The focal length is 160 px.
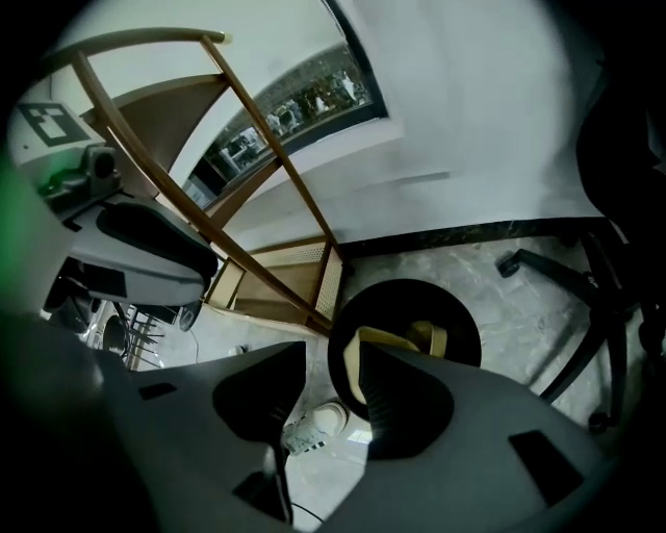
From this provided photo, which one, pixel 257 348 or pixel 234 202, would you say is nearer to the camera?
pixel 234 202

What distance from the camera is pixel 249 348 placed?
24.51 inches

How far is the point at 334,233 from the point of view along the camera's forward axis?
20.40 inches

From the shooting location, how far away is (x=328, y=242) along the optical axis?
490 millimetres

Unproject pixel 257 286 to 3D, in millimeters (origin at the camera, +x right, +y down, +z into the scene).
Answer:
(-381, 108, 755)

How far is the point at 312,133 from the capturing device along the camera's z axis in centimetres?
48.1

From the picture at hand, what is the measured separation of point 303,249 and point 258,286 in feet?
1.18

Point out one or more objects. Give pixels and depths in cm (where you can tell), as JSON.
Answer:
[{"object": "bin", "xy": [401, 302], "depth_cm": 29.2}, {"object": "container", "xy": [387, 339]}]

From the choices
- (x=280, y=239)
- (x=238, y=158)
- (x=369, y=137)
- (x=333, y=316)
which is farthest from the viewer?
(x=238, y=158)

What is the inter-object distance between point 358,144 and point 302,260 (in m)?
0.47

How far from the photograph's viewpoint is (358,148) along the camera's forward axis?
28.1 centimetres

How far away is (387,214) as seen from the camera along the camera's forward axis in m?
0.42

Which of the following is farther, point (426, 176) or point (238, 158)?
point (238, 158)

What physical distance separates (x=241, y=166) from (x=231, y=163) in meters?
0.07

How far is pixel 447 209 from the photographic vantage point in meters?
0.36

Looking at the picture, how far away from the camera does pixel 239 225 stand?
544 mm

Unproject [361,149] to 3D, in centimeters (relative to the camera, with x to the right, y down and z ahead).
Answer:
(6.1, -23.9, 27.7)

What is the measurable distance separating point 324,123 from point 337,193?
0.33 meters
